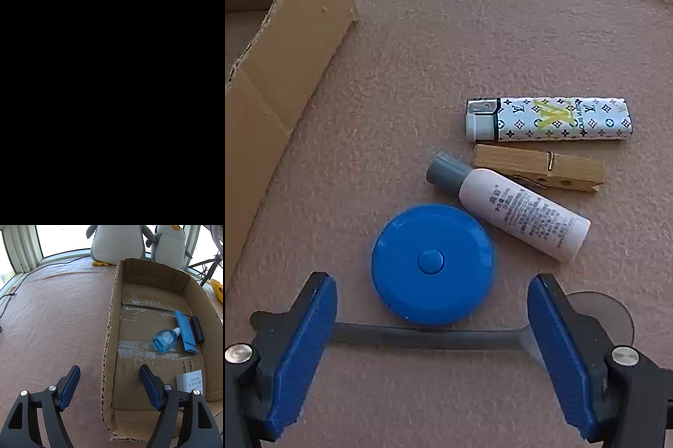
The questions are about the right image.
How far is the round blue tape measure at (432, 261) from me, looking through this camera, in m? 0.145 m.
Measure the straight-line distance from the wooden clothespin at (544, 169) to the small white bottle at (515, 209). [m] 0.026 m.
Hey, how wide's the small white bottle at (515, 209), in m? 0.019 m.
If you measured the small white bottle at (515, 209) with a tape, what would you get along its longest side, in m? 0.070 m.
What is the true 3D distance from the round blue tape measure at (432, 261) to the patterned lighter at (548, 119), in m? 0.083 m.
